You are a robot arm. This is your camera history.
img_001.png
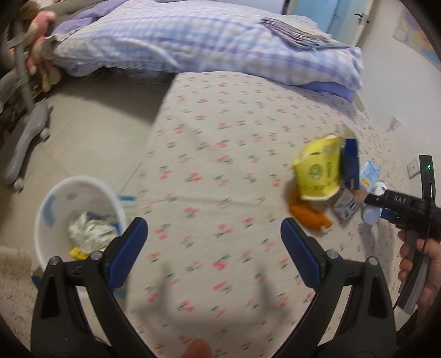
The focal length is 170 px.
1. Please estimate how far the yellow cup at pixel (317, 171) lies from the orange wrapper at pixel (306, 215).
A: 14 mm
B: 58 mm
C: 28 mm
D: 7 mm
B: 58 mm
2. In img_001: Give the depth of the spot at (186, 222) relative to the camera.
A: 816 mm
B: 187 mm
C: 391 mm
B: 187 mm
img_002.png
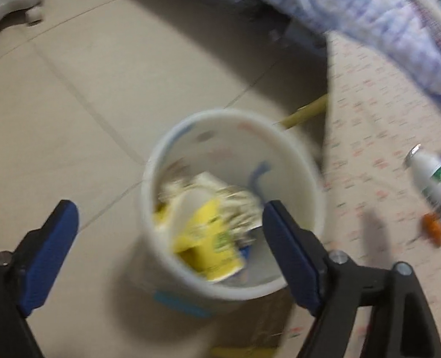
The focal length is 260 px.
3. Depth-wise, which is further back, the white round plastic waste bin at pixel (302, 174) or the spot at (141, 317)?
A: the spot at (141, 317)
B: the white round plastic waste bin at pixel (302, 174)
A: the spot at (141, 317)
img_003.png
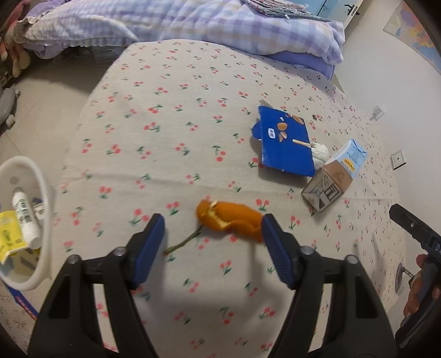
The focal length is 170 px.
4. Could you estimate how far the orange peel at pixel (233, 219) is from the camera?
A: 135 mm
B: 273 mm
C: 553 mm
A: 135 mm
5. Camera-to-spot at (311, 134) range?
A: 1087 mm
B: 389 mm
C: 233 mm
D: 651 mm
C: 233 mm
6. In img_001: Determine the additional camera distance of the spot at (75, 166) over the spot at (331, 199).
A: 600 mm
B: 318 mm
B: 318 mm
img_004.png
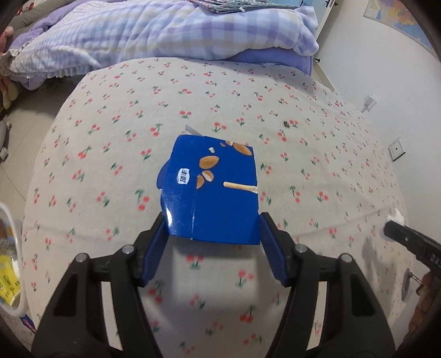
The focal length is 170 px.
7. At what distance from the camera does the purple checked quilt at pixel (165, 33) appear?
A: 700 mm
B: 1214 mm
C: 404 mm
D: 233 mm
D: 233 mm
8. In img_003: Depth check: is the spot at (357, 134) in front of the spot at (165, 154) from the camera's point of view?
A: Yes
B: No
B: No
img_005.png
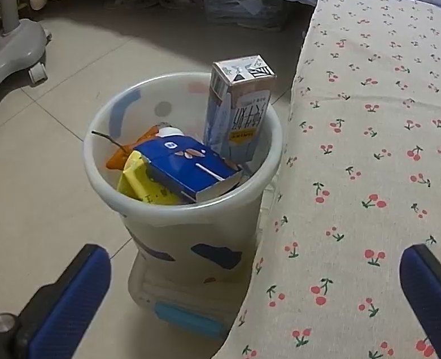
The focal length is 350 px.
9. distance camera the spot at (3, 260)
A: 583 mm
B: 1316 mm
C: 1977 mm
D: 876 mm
A: 583 mm
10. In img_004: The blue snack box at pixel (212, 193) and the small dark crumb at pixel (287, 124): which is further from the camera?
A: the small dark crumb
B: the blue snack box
A: the small dark crumb
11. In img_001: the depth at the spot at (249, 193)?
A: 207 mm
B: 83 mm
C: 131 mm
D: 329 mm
A: 207 mm
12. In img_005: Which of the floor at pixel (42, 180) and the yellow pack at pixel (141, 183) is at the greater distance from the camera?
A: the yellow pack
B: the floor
B: the floor
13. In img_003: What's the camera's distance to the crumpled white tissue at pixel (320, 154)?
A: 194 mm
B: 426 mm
A: 194 mm
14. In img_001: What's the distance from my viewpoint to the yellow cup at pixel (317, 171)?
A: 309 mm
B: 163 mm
B: 163 mm
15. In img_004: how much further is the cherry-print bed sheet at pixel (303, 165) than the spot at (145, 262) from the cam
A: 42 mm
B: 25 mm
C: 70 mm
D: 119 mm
D: 119 mm
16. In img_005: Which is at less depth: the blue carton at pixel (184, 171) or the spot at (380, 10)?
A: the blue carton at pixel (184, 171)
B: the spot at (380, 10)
A: the blue carton at pixel (184, 171)
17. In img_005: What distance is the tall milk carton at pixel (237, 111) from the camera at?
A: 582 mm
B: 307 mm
B: 307 mm
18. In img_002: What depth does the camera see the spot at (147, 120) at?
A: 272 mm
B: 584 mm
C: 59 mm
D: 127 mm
B: 584 mm
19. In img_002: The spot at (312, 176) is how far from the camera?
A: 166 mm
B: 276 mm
B: 276 mm
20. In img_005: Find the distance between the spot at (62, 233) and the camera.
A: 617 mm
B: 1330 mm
A: 617 mm
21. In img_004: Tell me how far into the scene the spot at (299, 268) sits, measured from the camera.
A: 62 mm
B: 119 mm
A: 62 mm
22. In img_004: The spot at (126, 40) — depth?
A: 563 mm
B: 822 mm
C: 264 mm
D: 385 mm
C: 264 mm
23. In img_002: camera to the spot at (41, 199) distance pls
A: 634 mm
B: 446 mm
B: 446 mm
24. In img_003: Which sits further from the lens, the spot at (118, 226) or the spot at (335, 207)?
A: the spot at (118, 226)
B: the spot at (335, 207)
B: the spot at (335, 207)
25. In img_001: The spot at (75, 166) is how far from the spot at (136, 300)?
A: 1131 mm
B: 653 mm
B: 653 mm
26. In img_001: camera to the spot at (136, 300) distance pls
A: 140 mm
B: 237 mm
A: 140 mm
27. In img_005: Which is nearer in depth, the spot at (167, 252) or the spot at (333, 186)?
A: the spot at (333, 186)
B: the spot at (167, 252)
A: the spot at (333, 186)
